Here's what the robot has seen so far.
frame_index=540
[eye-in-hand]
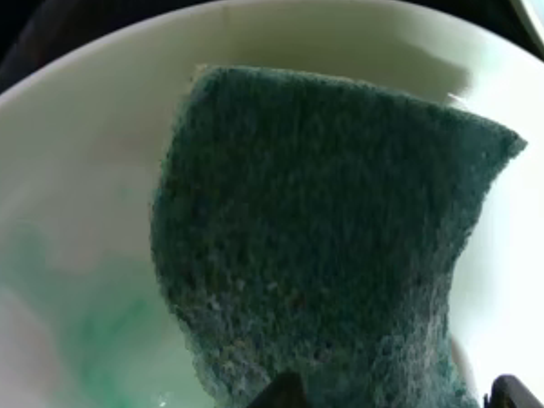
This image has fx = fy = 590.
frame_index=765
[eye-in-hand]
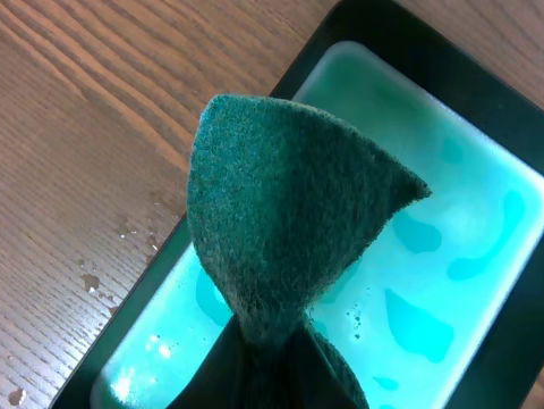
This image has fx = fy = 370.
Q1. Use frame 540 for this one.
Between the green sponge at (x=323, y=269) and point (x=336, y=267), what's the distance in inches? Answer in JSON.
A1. {"answer_in": 0.1}

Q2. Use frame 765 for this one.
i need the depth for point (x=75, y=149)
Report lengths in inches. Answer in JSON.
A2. {"answer_in": 7.9}

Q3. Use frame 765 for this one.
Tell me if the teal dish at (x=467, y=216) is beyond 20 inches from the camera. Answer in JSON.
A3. {"answer": false}

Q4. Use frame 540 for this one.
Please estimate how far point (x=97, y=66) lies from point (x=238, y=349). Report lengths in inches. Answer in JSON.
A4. {"answer_in": 2.3}

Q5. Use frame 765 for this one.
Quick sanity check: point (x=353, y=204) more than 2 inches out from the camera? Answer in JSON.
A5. {"answer": true}

